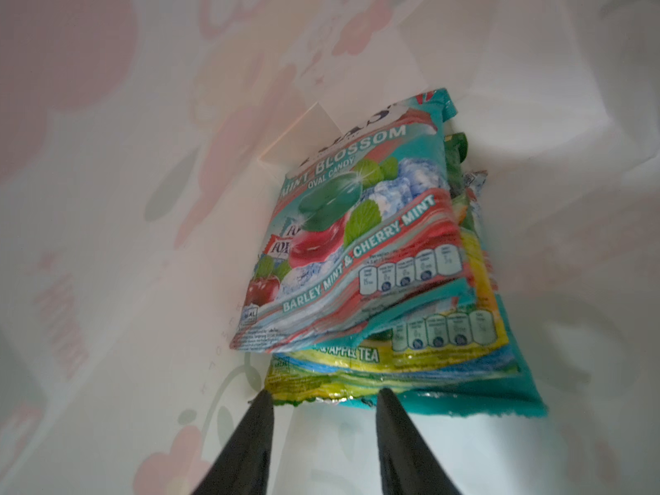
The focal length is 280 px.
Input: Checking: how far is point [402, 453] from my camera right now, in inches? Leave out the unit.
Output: 2.6
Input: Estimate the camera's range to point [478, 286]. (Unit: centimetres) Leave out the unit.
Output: 11.8
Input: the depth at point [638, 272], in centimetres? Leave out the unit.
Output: 13.8
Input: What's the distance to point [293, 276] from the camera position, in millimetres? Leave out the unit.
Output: 165
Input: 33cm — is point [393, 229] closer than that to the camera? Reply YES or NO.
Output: YES
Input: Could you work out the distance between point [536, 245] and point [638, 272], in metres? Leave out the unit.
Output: 0.043
